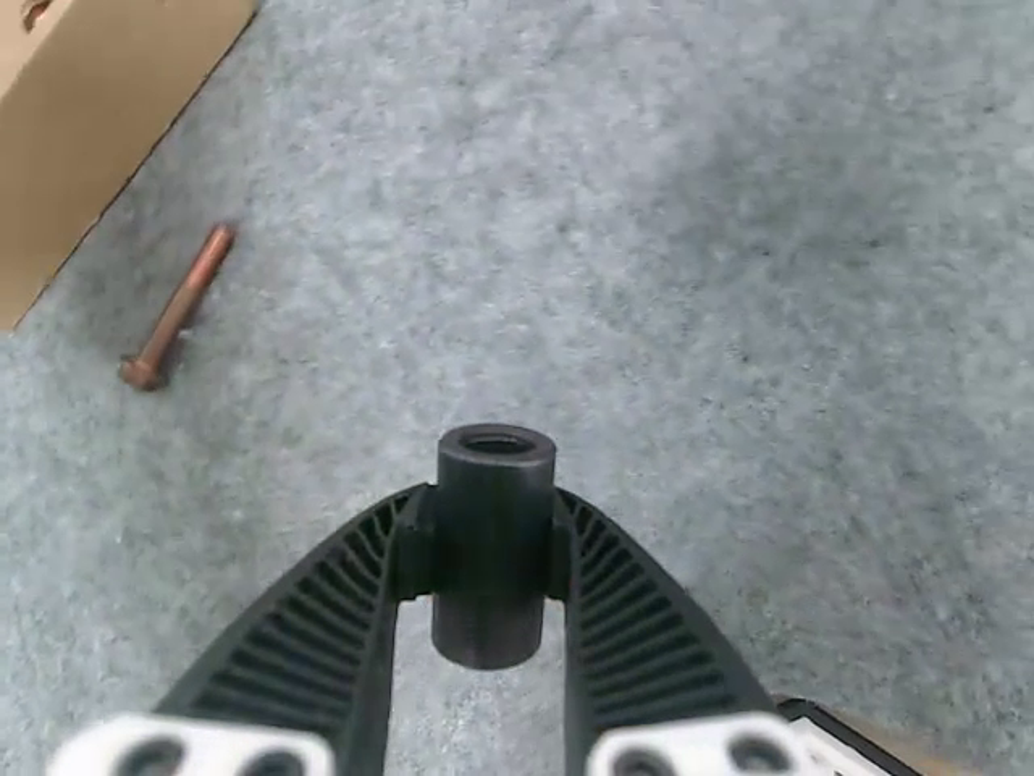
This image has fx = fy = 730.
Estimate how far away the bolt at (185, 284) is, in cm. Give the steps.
True size ≈ 7.5 cm
Opposite edges: (133, 387), (218, 223)
Apparent size = √((218 − 133)² + (387 − 223)²) = 185 px
Distance = focal length × true size ÷ apparent size = 730 × 7.5 ÷ 185 = 29.6 cm
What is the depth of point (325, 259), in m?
0.296
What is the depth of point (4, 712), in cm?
31.9
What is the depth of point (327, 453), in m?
0.291
